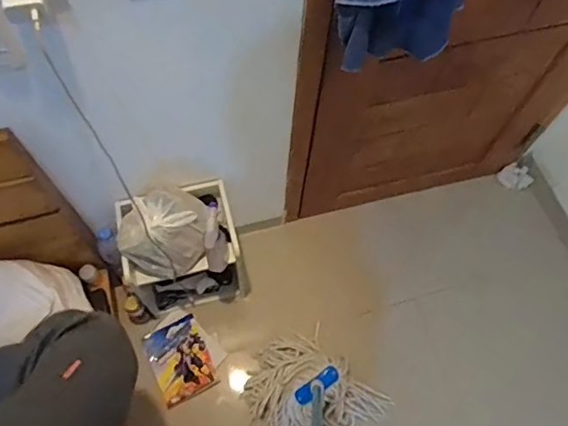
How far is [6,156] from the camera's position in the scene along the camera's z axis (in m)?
0.86

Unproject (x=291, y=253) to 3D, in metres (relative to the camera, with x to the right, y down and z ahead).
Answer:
(0.025, 0.127, 1.562)

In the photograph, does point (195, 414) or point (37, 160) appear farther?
point (195, 414)

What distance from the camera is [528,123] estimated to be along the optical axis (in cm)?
138.8

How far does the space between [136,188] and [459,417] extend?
3.306 ft

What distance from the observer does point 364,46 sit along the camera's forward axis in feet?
2.52

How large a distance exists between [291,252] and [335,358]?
1.146ft

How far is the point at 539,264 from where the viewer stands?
133.4 centimetres

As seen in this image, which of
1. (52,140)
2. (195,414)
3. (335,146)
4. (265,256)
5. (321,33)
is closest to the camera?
(321,33)

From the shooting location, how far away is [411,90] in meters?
1.09

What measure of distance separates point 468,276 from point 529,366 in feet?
0.91

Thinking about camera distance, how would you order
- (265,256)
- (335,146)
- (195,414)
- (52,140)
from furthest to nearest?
(265,256) → (195,414) → (335,146) → (52,140)

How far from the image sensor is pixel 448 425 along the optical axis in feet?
4.30

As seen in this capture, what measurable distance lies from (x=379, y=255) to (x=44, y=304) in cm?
93.0

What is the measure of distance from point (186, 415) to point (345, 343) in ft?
1.60

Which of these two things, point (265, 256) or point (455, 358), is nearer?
point (455, 358)

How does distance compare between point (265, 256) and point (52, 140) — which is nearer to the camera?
point (52, 140)

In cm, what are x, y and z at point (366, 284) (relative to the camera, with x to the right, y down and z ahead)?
(25.3, 21.8, 151.0)

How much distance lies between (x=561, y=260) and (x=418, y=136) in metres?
0.50

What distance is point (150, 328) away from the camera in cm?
148.6

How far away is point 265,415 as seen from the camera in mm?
1353

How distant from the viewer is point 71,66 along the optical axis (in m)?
0.74

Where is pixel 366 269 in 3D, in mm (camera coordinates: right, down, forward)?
(255, 174, 1520)
